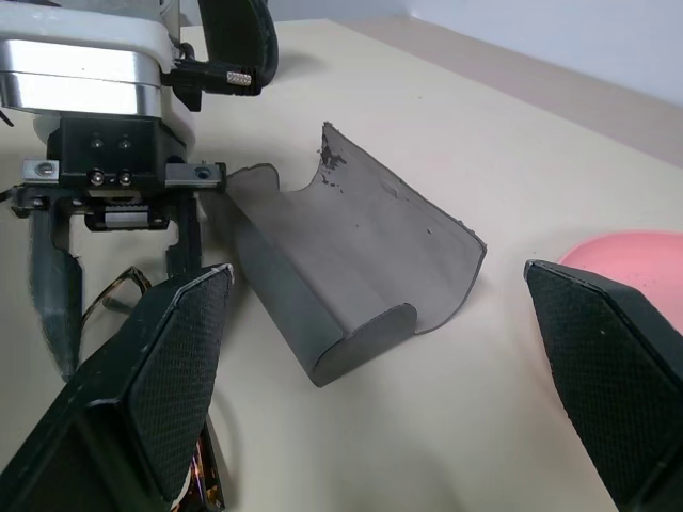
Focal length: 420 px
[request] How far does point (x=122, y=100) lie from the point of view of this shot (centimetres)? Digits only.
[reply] 13.5
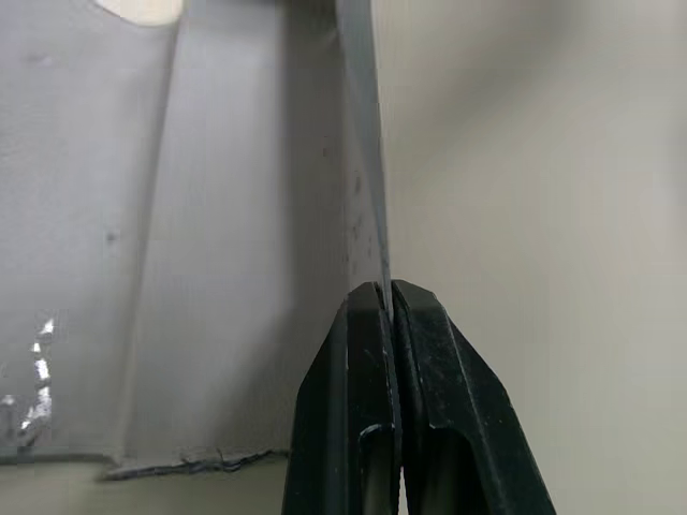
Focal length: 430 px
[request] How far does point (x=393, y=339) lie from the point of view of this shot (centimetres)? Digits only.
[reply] 7.3
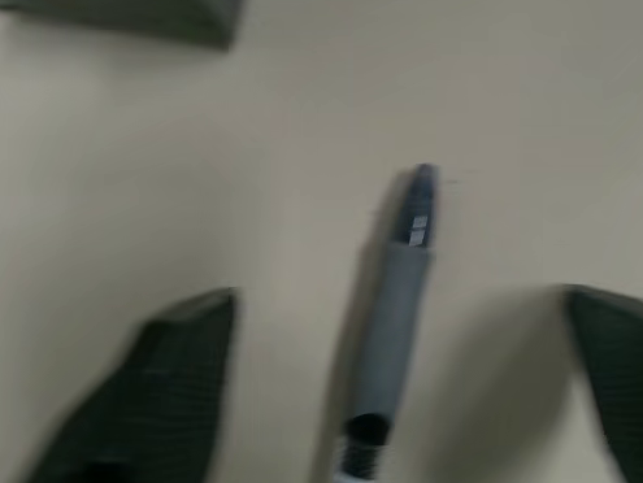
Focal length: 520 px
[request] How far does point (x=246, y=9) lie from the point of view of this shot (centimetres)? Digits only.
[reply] 12.4
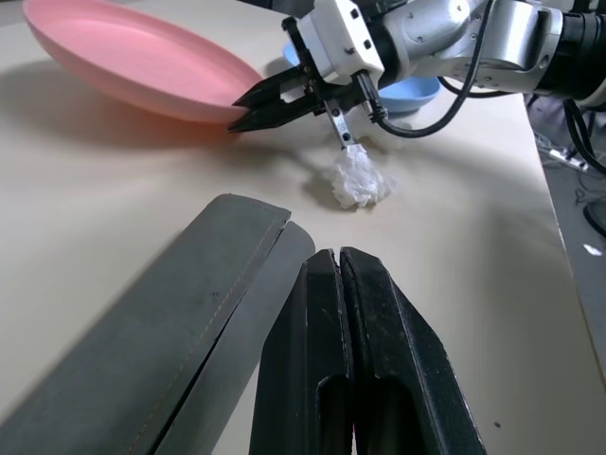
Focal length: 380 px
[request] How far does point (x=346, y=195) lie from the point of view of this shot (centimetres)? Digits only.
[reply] 27.4
